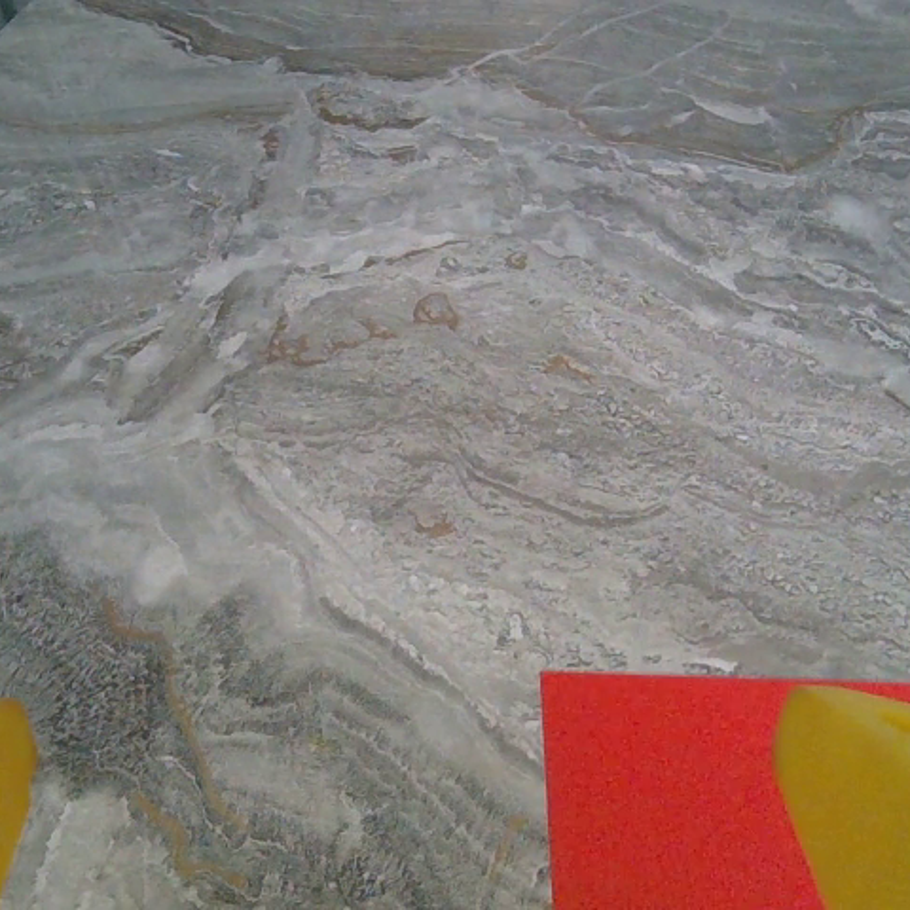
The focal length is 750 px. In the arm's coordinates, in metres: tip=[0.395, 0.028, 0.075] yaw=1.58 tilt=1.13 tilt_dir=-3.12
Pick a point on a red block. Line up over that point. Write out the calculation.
Red block: pixel (670, 819)
Going straight down, the gripper lands at: (408, 843)
Gap right in the picture ≈ 0.049 m
Gap up in the picture ≈ 0.004 m
Picture right, in the arm's axes = (cos(yaw), sin(yaw)) = (cos(1.58), sin(1.58)) = (-0.009, 1.000)
Picture up, in the arm's axes = (-sin(yaw), cos(yaw)) = (-1.000, -0.009)
Move = gap right × picture right + gap up × picture up = 0.049 × (-0.009, 1.000) + 0.004 × (-1.000, -0.009) = (-0.004, 0.049) m
Goal = tip + move = (0.395, 0.028) + (-0.004, 0.049) = (0.391, 0.077) m
Length of the move = √((-0.004)² + 0.049²) = 0.049 m
Lined up already (within 0.02 m)? 0.049 ≥ 0.02, so no
